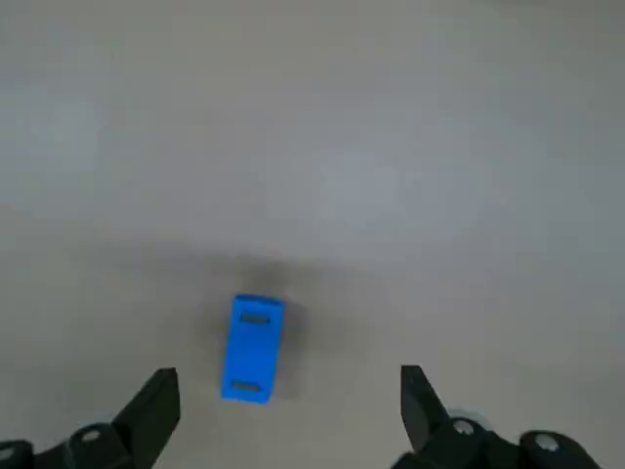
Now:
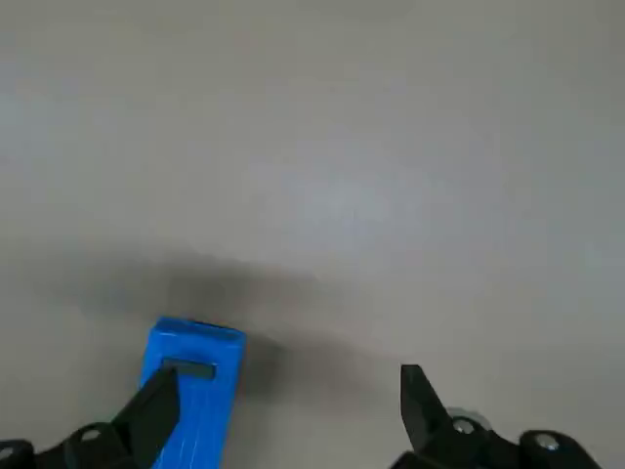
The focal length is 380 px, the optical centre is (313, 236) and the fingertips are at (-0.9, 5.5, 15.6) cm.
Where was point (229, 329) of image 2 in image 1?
[277, 299]
